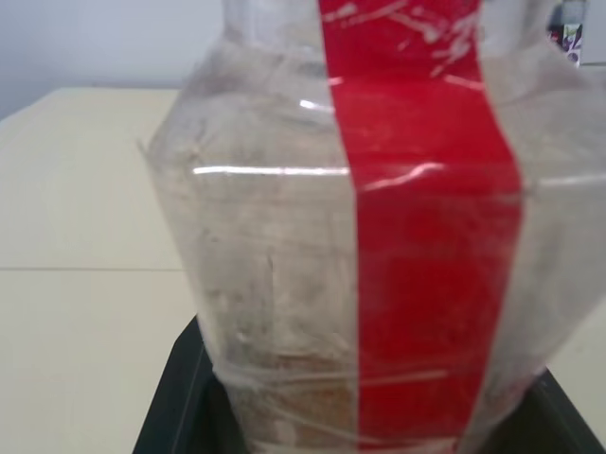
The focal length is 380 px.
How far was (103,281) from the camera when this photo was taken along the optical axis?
0.222 meters

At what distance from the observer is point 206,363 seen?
6.4 centimetres

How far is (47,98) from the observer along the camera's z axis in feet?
1.664

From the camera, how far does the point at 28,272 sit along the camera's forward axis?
228 mm

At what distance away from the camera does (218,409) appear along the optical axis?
6.1 cm

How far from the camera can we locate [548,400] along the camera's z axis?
0.209 feet

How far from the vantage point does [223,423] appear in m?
0.062

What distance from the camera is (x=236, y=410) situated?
0.063m
